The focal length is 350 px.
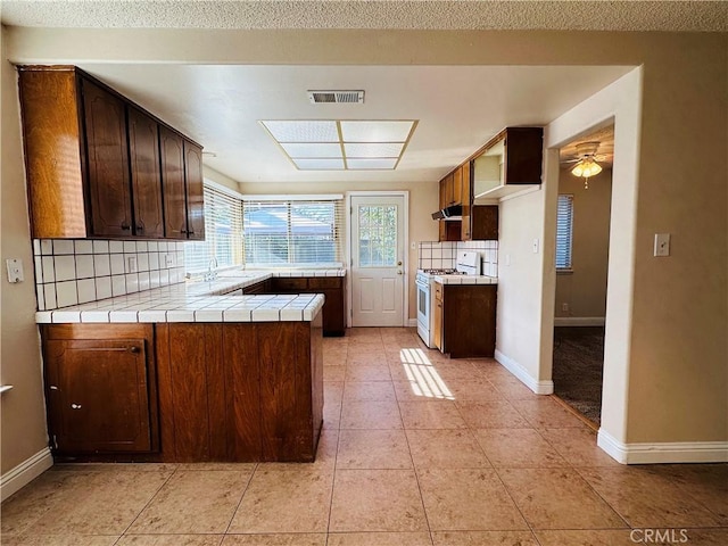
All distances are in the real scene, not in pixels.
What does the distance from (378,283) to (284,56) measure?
12.2 ft

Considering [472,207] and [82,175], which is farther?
[472,207]

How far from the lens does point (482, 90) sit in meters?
2.11

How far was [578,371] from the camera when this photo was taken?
3387mm

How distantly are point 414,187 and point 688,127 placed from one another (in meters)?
3.47

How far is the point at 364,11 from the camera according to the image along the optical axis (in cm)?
168

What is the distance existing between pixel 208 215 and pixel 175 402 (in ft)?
8.71

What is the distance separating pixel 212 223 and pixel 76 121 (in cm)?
239

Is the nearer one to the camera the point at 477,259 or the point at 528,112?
the point at 528,112

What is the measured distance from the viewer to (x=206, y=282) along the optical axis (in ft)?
11.5

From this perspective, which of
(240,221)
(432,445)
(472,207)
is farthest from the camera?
(240,221)

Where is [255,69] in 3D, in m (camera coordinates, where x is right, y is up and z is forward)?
(-0.58, 1.08, 1.86)

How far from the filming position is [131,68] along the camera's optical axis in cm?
184

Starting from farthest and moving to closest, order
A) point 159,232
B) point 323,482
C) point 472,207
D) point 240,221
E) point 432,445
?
point 240,221
point 472,207
point 159,232
point 432,445
point 323,482

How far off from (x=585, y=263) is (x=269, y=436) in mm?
4915

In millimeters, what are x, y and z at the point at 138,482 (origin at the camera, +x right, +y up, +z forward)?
(-1181, -1098, 1828)

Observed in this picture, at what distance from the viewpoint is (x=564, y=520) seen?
1550 millimetres

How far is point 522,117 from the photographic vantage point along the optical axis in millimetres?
2594

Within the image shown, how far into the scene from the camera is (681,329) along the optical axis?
192cm

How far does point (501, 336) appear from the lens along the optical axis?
364 centimetres

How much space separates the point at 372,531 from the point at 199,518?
0.79 metres

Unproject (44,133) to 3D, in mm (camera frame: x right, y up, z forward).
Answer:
(-1665, 727, 1823)

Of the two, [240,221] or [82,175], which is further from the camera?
[240,221]
